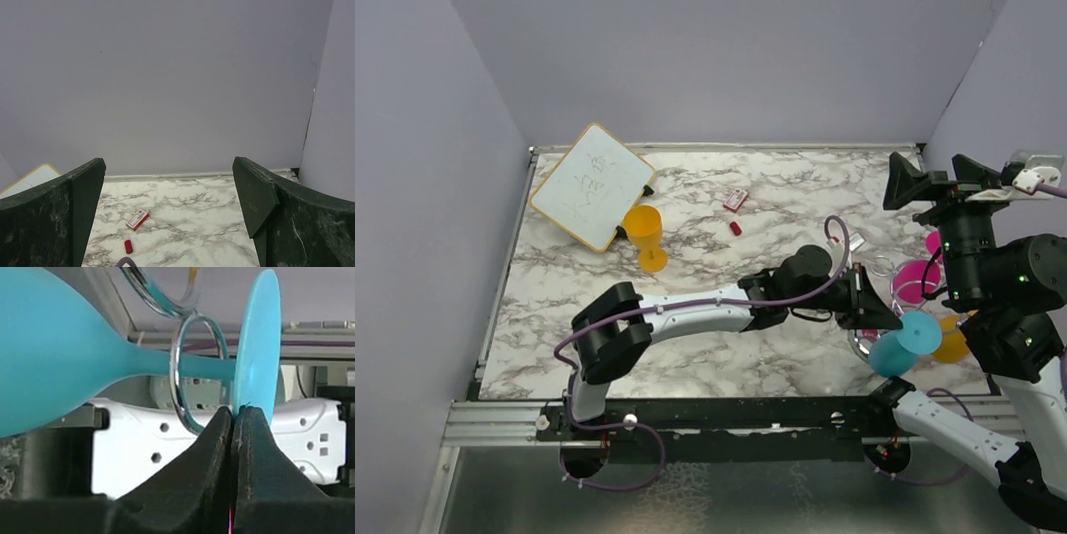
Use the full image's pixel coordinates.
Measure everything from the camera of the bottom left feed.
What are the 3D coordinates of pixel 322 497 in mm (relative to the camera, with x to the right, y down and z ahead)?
(24, 16, 76)

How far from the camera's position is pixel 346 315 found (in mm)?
552

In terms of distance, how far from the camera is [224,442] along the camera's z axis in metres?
0.111

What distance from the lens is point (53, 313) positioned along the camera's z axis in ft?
0.583

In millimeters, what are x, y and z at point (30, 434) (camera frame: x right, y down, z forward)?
(-73, 16, 256)

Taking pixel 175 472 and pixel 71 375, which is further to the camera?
pixel 71 375

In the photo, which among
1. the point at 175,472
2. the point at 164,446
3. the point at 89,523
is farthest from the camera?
the point at 164,446

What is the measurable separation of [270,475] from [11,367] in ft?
0.391

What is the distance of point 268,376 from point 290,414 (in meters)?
0.161

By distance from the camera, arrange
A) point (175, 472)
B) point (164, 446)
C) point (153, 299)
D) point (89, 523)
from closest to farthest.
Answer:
point (89, 523), point (175, 472), point (153, 299), point (164, 446)

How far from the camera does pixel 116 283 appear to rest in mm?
599

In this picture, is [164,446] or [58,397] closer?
[58,397]

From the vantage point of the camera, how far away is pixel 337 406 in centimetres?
34.9

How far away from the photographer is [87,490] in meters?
0.271

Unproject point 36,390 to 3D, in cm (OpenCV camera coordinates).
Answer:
(-5.0, -0.4, 18.4)

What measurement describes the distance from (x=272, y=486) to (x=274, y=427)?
0.250 meters

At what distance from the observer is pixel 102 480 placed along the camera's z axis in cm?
27.4

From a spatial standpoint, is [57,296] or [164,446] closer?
[57,296]

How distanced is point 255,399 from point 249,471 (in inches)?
3.11

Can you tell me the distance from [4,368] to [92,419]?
0.297 feet

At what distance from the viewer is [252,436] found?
0.111 meters

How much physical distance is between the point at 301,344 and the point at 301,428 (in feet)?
0.879

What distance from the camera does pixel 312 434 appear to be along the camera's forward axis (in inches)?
13.26
